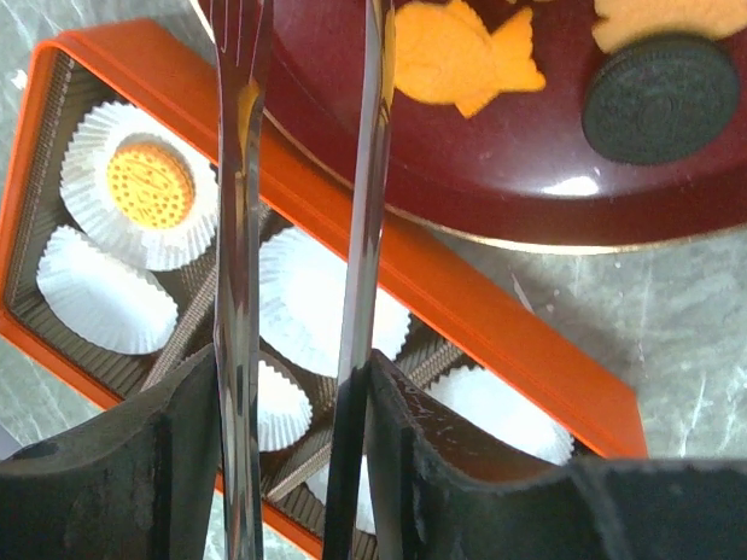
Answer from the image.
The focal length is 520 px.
Question: Which of the orange cookie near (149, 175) or the dark round would come nearer the other if slid leftward in the camera's view?
Answer: The dark round.

Question: Was the camera aimed too far left to have the orange cookie centred?
Answer: No.

Question: If you kept only the pixel columns with index below width / 2, would the dark round still be visible?
Answer: No.

Question: Judging sizes from this photo as if everything were the same distance away, would you underestimate or overestimate the size of the orange cookie relative to the dark round?
Answer: Underestimate.

